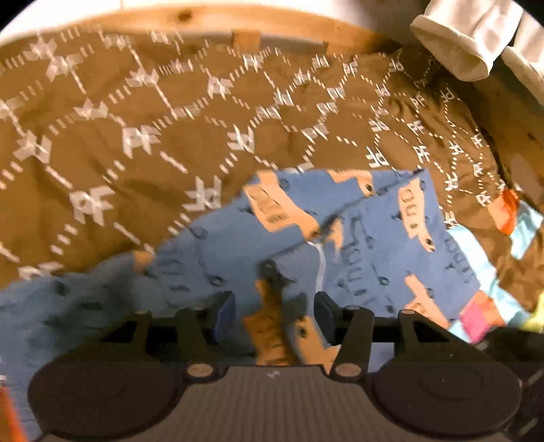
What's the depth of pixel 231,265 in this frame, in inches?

7.2 in

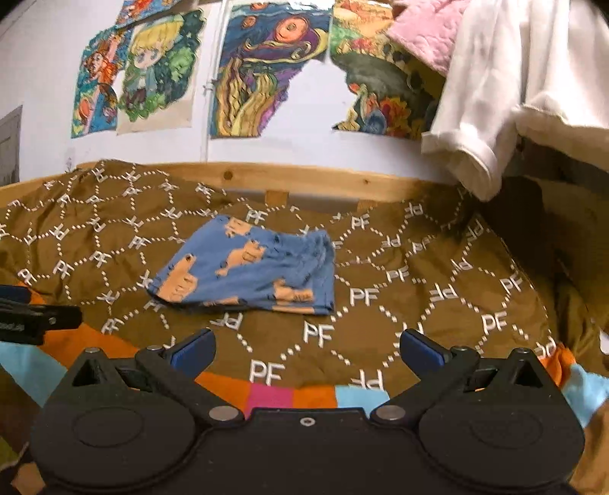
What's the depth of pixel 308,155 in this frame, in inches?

23.9 in

